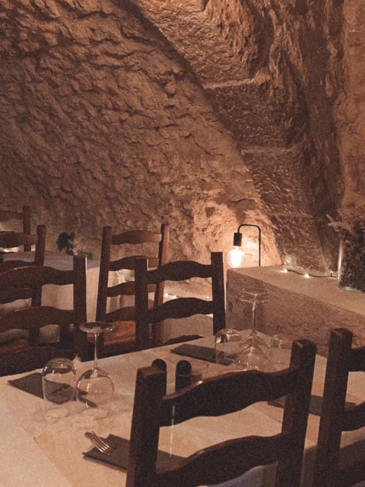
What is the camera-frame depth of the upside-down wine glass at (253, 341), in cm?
175.8
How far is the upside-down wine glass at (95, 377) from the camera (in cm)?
146.5
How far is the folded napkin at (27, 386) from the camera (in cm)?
161.6
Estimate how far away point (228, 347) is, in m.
1.831
